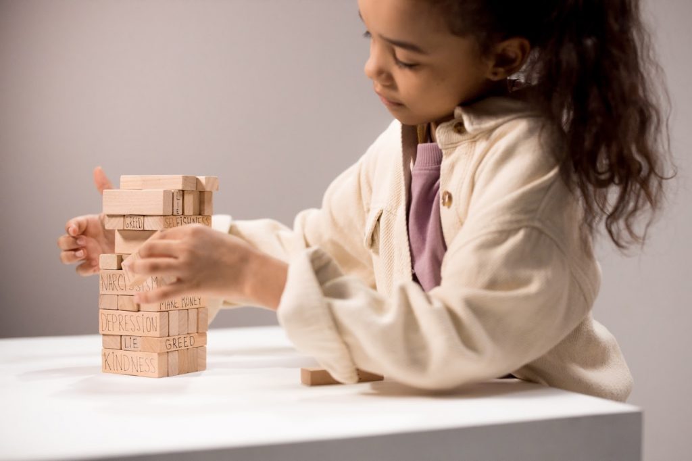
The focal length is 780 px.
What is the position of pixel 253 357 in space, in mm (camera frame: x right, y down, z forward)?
(-130, 180, 1102)

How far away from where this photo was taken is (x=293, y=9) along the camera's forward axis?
1914mm

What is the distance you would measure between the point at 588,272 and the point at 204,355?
49 cm

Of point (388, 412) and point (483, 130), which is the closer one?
point (388, 412)

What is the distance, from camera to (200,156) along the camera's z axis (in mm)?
1875

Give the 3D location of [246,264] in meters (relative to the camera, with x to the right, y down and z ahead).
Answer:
(-0.10, 0.04, 0.82)

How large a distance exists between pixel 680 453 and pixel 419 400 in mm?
1549

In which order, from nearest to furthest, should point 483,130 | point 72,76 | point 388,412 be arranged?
point 388,412 < point 483,130 < point 72,76

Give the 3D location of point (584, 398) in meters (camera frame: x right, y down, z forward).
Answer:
(0.24, 0.17, 0.79)

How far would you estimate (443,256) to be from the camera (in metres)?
0.93

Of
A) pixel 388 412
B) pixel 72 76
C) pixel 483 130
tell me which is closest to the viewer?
pixel 388 412

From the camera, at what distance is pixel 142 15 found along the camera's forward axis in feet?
5.96

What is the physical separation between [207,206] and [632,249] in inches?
53.3

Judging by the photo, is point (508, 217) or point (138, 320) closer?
point (508, 217)

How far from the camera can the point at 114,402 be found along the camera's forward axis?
79 cm

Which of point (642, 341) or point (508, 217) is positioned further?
point (642, 341)

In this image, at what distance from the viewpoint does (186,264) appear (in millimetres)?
810

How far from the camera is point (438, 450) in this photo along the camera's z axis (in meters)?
0.66

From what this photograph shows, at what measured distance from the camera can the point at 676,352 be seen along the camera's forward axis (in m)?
2.05

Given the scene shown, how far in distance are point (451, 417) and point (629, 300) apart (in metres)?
1.53

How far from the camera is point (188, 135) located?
1.86m

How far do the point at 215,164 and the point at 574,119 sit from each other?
3.82 ft

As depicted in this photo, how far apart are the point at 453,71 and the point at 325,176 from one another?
111cm
